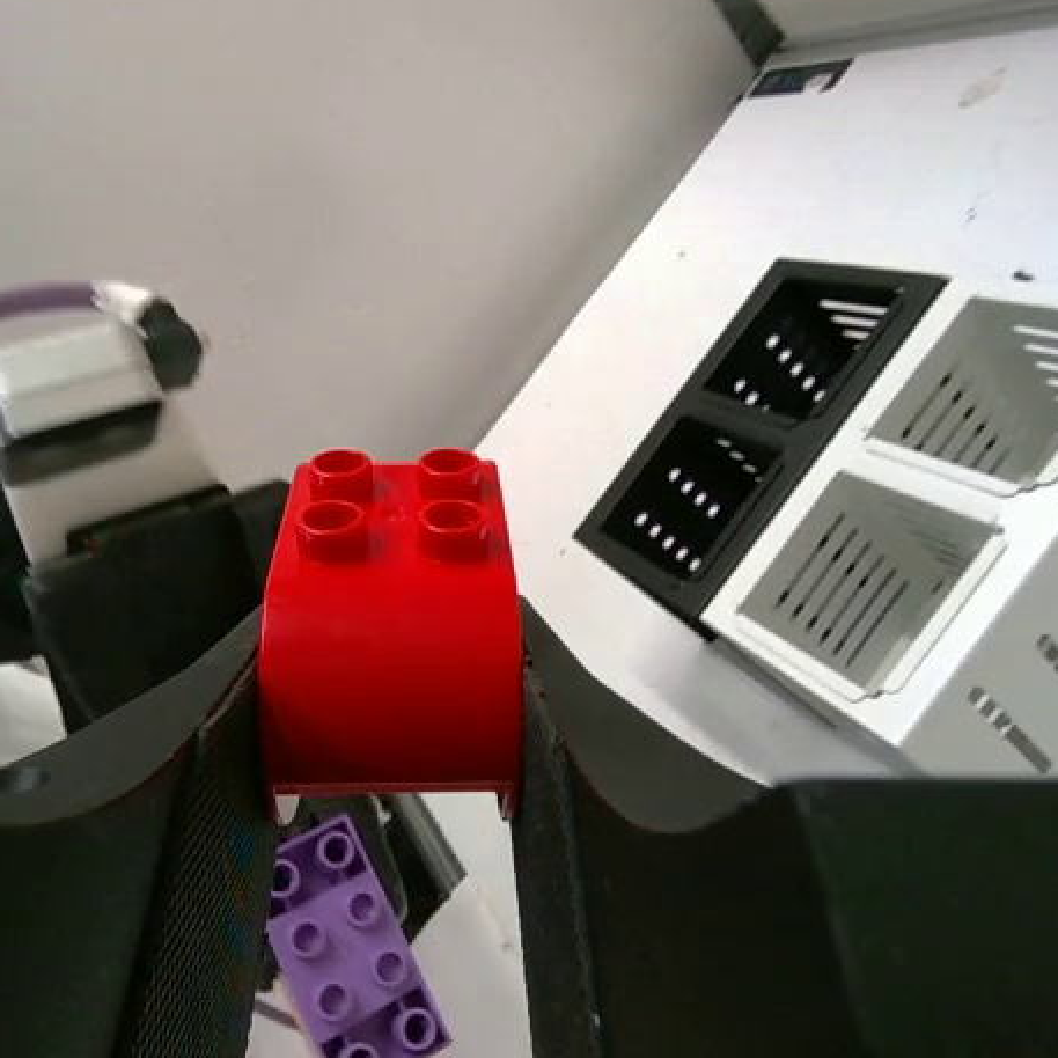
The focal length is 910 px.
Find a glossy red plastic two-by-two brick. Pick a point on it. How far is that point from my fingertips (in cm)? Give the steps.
Where the fingertips would meet: pixel (402, 616), depth ~ 14.9 cm
Glossy red plastic two-by-two brick: pixel (390, 635), depth ~ 11.0 cm
Ahead = object depth - fingertip depth = 11.0 - 14.9 = -3.9 cm
Right of the fingertips ~ 0.0 cm
Down from the fingertips ~ -0.2 cm
Straight-line distance = sqrt(ahead**2 + right**2 + down**2) = sqrt((-3.9)**2 + 0.0**2 + (-0.2)**2) = 3.9 cm
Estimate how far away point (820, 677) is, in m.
0.340
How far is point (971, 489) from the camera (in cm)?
33.6
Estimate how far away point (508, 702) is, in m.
0.110
